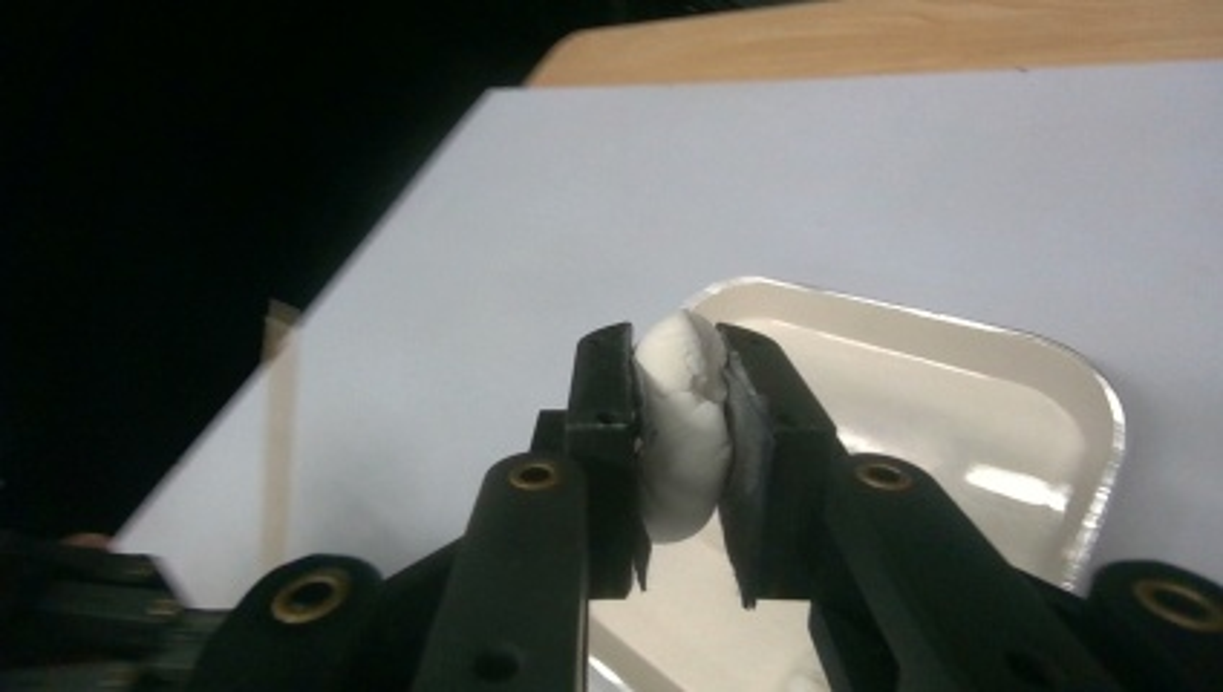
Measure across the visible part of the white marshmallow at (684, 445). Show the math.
Physical size ≈ 3.6 cm
Edge pixels: (678, 313), (689, 534)
Size in the image = √((689 - 678)² + (534 - 313)²) = 221 px
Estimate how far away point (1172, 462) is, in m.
0.168
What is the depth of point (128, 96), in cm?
76.1
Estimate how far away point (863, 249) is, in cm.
25.6
